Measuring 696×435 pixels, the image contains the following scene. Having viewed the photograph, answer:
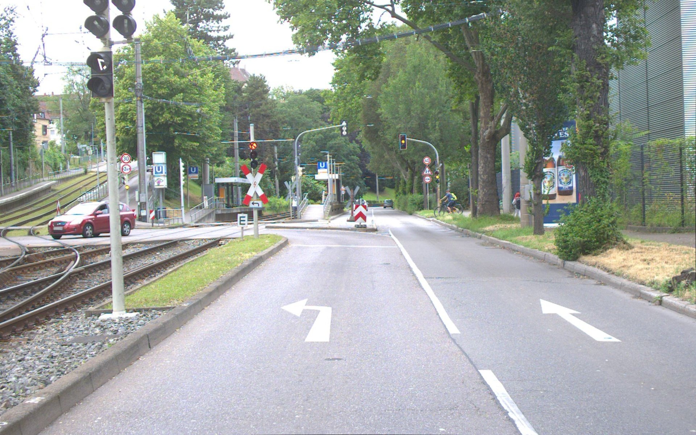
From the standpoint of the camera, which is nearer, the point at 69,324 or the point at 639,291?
the point at 69,324

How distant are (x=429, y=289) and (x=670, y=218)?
21.4 meters

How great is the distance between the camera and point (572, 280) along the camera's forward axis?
21.9m

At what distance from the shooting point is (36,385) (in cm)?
957

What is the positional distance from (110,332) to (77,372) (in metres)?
3.72

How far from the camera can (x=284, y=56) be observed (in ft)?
133

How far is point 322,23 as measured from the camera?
1727 inches

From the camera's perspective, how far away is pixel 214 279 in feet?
65.5

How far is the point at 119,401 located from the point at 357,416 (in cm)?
188

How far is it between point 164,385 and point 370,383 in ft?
5.43

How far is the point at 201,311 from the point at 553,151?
20.4 m

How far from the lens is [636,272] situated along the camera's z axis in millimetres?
20443

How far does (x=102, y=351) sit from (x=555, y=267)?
49.2 feet

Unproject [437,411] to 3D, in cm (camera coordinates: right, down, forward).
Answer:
(64, 138, 867)

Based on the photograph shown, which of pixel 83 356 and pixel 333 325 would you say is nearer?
pixel 83 356

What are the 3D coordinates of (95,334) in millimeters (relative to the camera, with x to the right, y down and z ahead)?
(-2755, 1326, 13656)

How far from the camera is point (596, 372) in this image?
10.7m

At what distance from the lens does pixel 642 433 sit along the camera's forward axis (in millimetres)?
7902

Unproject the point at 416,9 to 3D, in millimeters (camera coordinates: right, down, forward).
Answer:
(3039, -8727, 53535)

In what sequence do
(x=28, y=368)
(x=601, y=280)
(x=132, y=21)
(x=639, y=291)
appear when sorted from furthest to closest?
(x=601, y=280) → (x=639, y=291) → (x=132, y=21) → (x=28, y=368)

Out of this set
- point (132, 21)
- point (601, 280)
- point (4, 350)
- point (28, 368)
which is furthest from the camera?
point (601, 280)

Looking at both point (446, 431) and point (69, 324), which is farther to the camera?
point (69, 324)

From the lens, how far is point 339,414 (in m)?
8.68
